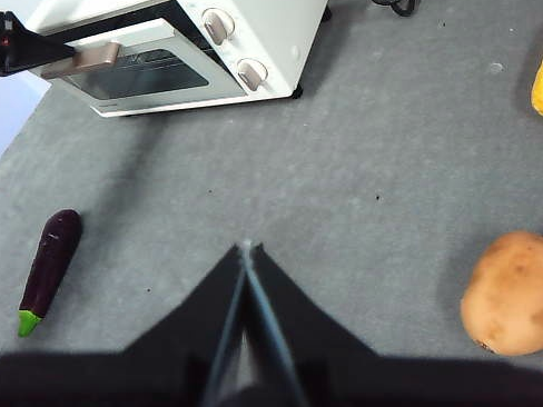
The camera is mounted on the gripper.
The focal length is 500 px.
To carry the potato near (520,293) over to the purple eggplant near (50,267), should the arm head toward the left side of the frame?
yes

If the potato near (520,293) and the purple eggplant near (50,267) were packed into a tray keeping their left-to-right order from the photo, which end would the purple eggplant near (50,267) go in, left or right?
left

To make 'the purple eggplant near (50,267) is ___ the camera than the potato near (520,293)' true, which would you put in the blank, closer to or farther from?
farther from

